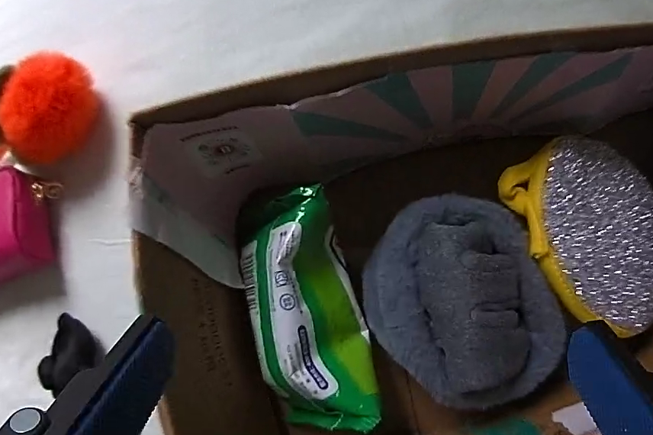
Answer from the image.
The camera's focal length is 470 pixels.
1. Which way should the round silver scrubber be pushed to move it toward the middle of the photo, right or left?
A. right
B. left
B
2. Swiping on a touchscreen showing this image from the green wipes pack straight over to the round silver scrubber, would the swipe go right or left?
A. right
B. left
A
3. For someone standing opposite the camera and facing it, is the grey fuzzy slipper to their left or right of the orange pompom?
A. left
B. right
A
4. A caption banner slides in from one edge of the photo. From which edge, top or bottom, must it come to cover the orange pompom before the round silver scrubber?
A. top
B. bottom
A
5. Would the orange pompom be left of centre in a horizontally flipped copy of this image?
A. yes
B. no
B
6. If the arm carries something sideways from the green wipes pack to the grey fuzzy slipper, which direction does it move across the picture, right or left?
A. right
B. left
A
